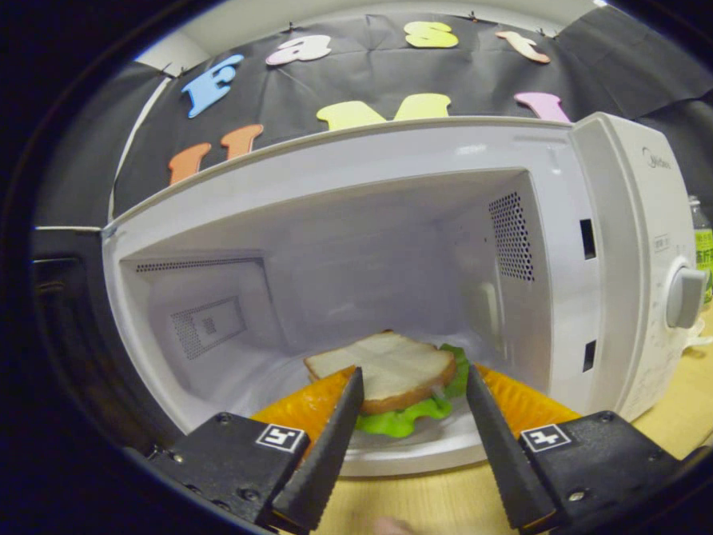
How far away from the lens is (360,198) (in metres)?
0.132

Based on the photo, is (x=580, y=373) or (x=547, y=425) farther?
(x=580, y=373)

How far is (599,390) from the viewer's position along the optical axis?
3.46 inches

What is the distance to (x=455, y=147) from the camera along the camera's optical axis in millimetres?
96

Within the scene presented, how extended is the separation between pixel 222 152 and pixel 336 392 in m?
0.688

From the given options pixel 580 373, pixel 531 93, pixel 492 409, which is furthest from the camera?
pixel 531 93

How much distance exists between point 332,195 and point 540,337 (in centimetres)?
14.2

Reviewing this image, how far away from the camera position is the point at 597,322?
95 millimetres

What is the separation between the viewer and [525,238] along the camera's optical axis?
0.117 meters

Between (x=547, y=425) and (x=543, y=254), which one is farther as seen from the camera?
(x=543, y=254)

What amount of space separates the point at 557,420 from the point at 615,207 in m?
0.121

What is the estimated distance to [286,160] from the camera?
0.106m

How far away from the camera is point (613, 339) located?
0.276ft

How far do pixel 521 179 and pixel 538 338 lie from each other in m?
0.104

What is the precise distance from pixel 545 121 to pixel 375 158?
96 millimetres

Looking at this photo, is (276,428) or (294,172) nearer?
(276,428)

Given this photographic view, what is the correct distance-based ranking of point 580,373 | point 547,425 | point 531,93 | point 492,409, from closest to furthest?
1. point 547,425
2. point 492,409
3. point 580,373
4. point 531,93

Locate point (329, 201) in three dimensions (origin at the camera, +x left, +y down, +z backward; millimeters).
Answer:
(14, -38, -125)

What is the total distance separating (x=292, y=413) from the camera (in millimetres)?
91

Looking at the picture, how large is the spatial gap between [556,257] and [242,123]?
0.748m

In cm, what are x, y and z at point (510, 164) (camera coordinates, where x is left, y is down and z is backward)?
(-6.9, -5.6, -9.4)

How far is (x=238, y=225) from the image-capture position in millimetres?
145

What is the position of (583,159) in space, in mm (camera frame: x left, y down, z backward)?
(-118, -69, -84)
